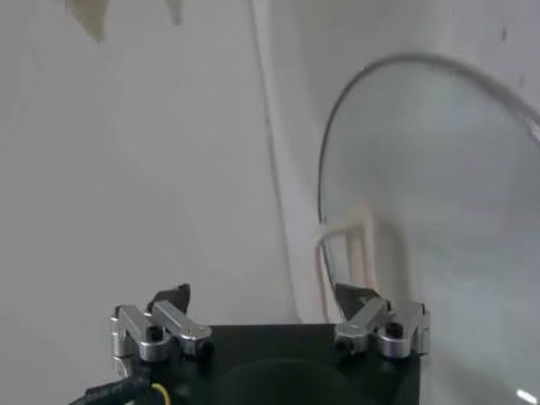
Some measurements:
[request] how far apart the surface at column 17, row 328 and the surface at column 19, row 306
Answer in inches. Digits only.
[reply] 1.3
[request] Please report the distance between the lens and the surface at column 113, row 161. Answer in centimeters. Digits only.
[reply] 51.6
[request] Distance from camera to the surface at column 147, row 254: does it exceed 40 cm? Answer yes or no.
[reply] Yes
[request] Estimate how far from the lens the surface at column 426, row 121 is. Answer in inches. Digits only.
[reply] 9.0
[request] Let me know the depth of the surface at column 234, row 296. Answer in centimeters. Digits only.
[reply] 57.9
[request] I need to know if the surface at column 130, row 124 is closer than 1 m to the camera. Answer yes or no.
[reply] Yes
